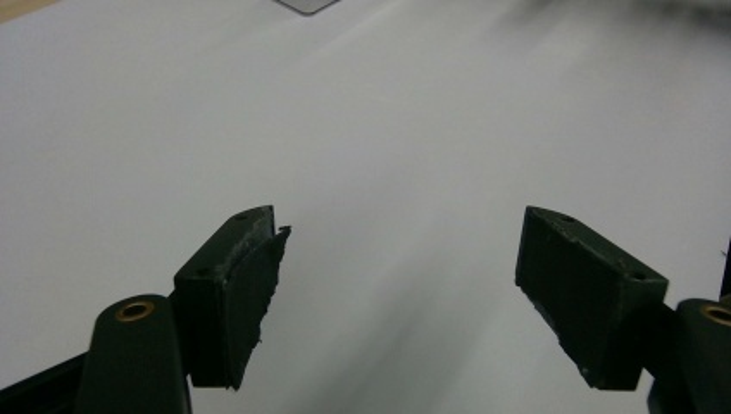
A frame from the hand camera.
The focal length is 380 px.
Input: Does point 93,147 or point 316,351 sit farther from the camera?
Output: point 93,147
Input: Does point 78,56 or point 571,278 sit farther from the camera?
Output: point 78,56
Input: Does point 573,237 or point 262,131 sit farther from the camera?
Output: point 262,131
